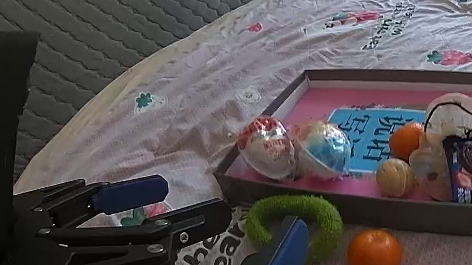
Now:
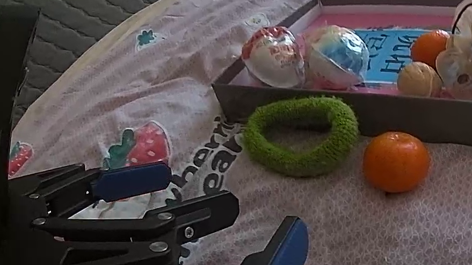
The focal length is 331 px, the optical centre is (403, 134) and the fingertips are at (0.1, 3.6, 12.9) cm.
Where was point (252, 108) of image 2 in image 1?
[251, 197]
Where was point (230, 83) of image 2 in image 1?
[228, 171]
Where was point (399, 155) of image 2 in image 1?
[376, 252]
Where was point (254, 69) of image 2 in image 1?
[250, 160]
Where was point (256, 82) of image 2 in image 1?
[252, 171]
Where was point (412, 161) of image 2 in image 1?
[386, 257]
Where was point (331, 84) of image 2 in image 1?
[319, 179]
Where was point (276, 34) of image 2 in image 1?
[268, 126]
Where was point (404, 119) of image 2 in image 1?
[382, 212]
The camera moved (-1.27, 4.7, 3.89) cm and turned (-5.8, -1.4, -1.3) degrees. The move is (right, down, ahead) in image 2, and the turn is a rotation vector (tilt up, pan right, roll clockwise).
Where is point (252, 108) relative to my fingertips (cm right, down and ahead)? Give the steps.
In image 1: (251, 197)
Lens distortion: too large to triangulate
Depth by eye ≈ 24.8 cm
Right of the camera ≈ -12.2 cm
Down from the camera ≈ -2.1 cm
From the fingertips = (right, down, depth) − fingertips = (-12.2, -2.1, 24.8) − (0.1, 3.6, 12.9) = (-12.3, -5.7, 11.9) cm
Between the fingers? no
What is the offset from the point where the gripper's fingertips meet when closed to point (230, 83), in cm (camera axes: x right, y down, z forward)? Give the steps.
In image 1: (228, 171)
Lens distortion: too large to triangulate
Depth by eye ≈ 26.9 cm
Right of the camera ≈ -15.8 cm
Down from the camera ≈ -4.7 cm
From the fingertips = (right, down, depth) − fingertips = (-15.8, -4.7, 26.9) − (0.1, 3.6, 12.9) = (-15.9, -8.3, 14.0) cm
Between the fingers? no
